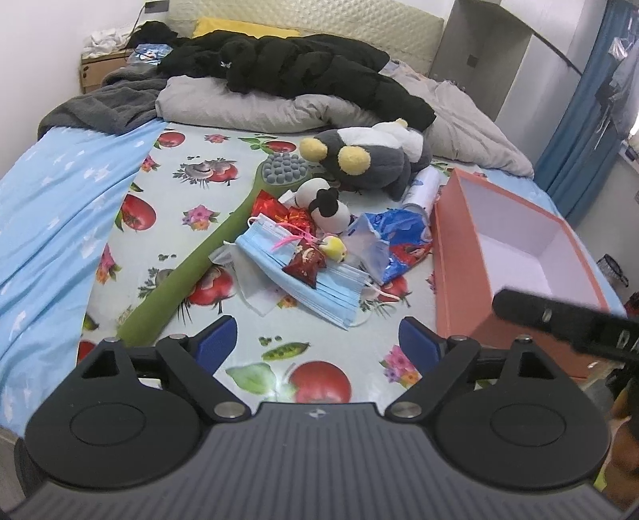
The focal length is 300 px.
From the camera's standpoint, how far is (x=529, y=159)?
6.475ft

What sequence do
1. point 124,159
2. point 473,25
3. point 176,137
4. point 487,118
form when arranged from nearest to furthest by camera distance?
1. point 124,159
2. point 176,137
3. point 487,118
4. point 473,25

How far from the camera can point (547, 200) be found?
863 millimetres

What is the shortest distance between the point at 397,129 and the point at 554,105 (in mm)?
2128

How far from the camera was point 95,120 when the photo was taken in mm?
557

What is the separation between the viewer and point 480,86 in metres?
1.77

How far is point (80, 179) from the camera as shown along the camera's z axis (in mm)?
429

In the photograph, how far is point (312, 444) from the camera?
1.91 inches

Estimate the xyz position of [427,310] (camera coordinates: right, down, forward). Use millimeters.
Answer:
(156, 84, 406)

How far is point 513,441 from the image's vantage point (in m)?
0.04

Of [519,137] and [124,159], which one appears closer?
[124,159]

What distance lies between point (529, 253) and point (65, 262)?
88.0 cm

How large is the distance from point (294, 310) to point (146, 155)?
0.44 m

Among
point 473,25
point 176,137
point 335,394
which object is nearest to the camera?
point 335,394

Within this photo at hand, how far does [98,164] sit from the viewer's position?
471 millimetres

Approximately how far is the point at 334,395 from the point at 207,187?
0.39 meters

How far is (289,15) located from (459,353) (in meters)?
2.02

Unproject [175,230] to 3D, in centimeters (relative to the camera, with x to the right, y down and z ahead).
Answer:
(-21.4, -3.2, 40.9)

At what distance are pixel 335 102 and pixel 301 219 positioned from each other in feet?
1.28

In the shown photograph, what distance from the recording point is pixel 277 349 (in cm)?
32.1

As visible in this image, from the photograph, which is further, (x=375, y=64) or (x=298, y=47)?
(x=375, y=64)

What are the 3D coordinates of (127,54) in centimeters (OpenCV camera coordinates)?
(-106.3, -109.7, 112.7)

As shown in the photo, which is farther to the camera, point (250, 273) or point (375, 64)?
point (375, 64)
